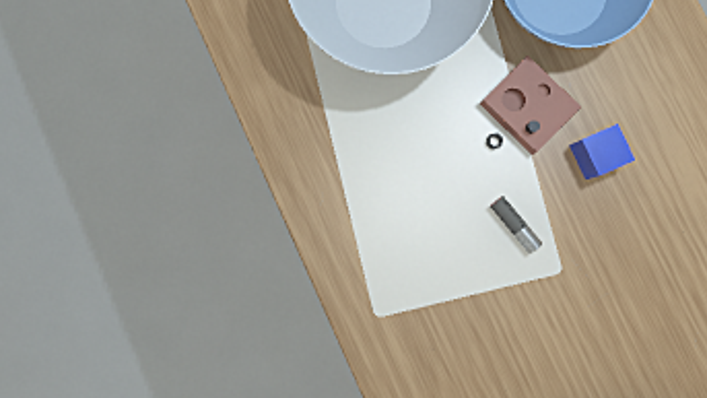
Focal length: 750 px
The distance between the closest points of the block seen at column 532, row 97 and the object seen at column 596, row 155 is 21 mm.
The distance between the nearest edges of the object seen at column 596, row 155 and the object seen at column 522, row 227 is 83 mm.
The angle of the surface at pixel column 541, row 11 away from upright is 89 degrees.
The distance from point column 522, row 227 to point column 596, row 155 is 106 mm.
